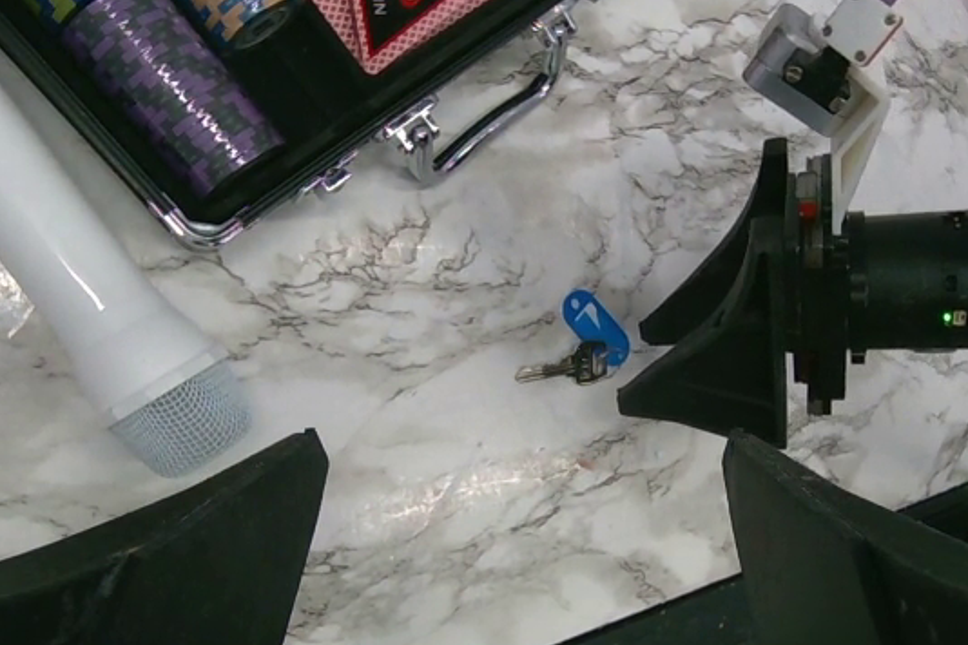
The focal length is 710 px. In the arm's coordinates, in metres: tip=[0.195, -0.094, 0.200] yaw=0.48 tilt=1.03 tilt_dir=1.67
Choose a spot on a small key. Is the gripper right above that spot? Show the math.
Small key: pixel (586, 366)
Going straight down, the gripper lands at: (307, 420)
Gap right in the image ≈ 0.144 m
Gap up in the image ≈ 0.026 m
Image right, in the arm's axes = (cos(yaw), sin(yaw)) = (cos(0.48), sin(0.48)) = (0.887, 0.462)
Image up, in the arm's axes = (-sin(yaw), cos(yaw)) = (-0.462, 0.887)
Move = gap right · image right + gap up · image up = 0.144 · (0.887, 0.462) + 0.026 · (-0.462, 0.887) = (0.116, 0.090) m
Target = tip + move = (0.195, -0.094) + (0.116, 0.090) = (0.311, -0.004) m
Length of the move = √(0.116² + 0.090²) = 0.147 m
Lined up (within 0.02 m)? 0.147 ≥ 0.02, so no
